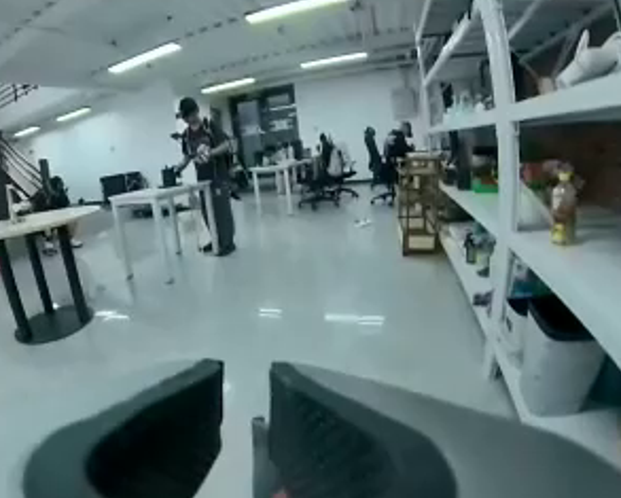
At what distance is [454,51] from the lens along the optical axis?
5.218ft

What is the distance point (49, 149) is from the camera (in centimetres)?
450.0

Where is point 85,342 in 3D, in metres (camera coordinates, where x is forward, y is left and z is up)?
(1.610, 1.316, -0.608)

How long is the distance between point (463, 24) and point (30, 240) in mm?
2852

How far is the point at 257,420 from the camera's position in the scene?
110.2 centimetres

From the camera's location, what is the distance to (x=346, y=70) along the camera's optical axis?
16.239ft

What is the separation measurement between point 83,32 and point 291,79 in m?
3.327

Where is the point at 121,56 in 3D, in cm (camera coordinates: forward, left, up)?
(372.6, 278.0, 292.1)

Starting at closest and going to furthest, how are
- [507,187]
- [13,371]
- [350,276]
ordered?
[507,187], [13,371], [350,276]

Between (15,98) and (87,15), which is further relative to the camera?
(15,98)

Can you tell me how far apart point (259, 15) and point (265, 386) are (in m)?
3.477

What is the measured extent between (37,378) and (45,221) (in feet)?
2.884

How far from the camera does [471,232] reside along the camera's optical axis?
2.289 meters

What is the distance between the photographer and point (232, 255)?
10.270 feet

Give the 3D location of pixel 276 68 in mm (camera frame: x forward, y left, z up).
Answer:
(4767, 477, 2980)

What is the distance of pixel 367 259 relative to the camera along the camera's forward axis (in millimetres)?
2715

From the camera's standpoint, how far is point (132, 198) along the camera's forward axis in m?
2.315

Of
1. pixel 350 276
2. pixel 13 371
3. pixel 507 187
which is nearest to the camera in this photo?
pixel 507 187

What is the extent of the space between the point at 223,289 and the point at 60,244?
119.9 centimetres

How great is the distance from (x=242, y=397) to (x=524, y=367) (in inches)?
40.01

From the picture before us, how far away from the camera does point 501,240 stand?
1.121 m

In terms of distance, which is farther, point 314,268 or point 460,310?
point 314,268

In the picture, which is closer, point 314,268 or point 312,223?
point 314,268
